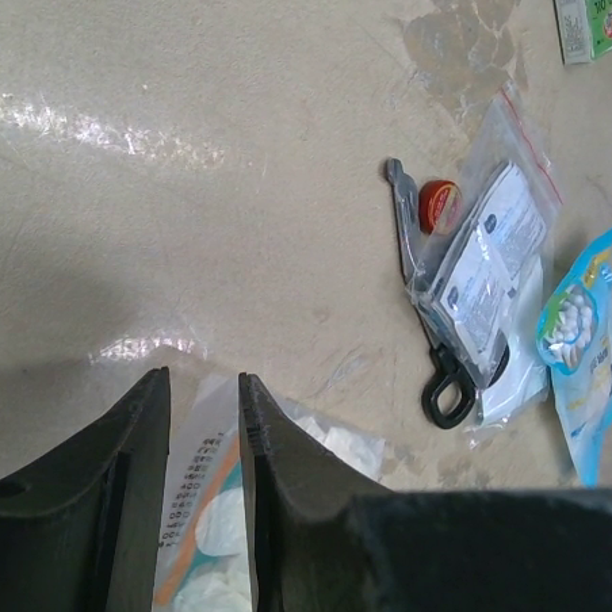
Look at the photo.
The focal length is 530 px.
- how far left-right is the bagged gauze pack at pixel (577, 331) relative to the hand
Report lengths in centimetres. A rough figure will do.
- 21 centimetres right
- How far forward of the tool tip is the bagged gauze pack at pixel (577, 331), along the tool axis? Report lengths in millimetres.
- 109 millimetres
